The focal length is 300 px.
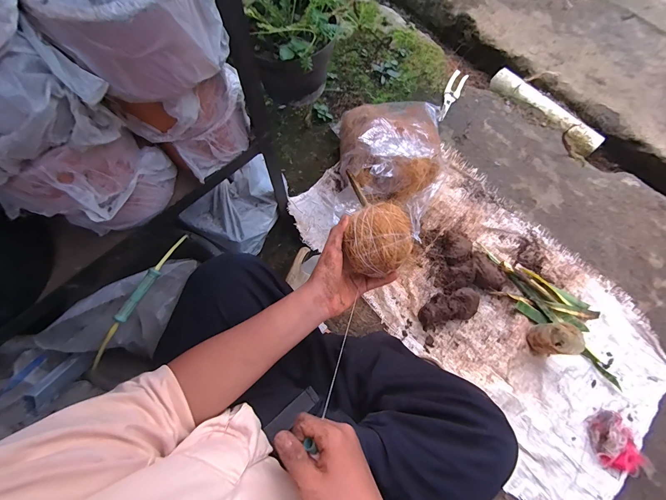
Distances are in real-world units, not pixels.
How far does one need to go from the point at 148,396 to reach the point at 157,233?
0.26 metres

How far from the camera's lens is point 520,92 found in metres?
0.99

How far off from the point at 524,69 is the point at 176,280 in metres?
1.21

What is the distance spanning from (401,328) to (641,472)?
0.57 metres

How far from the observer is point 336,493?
0.28 meters

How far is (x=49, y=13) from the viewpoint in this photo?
24.3 centimetres

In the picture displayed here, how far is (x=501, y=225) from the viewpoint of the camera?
0.82 metres

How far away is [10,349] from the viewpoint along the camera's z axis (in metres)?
0.50

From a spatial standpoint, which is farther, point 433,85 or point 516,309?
point 433,85

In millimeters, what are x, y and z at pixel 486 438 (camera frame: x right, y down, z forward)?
(223, 273, 441)

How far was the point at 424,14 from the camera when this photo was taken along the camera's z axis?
1.14 m

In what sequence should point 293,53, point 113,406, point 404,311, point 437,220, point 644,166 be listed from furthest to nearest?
point 644,166 → point 437,220 → point 404,311 → point 293,53 → point 113,406

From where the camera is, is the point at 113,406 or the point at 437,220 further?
the point at 437,220

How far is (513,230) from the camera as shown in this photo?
0.81 meters

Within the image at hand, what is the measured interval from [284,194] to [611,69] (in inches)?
44.33

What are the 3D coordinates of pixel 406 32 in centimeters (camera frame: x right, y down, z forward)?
(24.8, -73.5, 103.2)

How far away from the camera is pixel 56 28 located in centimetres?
24.4

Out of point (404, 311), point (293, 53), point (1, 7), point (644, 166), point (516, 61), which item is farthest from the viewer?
point (516, 61)

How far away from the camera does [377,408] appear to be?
50.4cm

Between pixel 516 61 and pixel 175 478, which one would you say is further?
pixel 516 61

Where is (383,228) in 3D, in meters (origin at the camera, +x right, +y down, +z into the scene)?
(0.063, -0.026, 0.378)

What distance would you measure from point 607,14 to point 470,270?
1.11m

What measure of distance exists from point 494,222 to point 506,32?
28.18 inches
